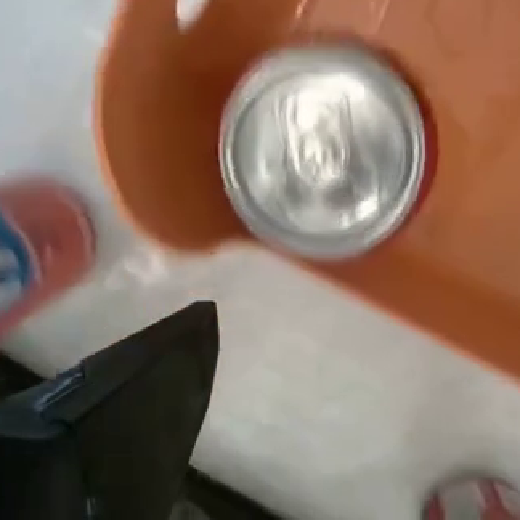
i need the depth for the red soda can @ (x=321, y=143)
About 14.4 cm from the camera.

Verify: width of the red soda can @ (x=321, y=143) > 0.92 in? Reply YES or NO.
YES

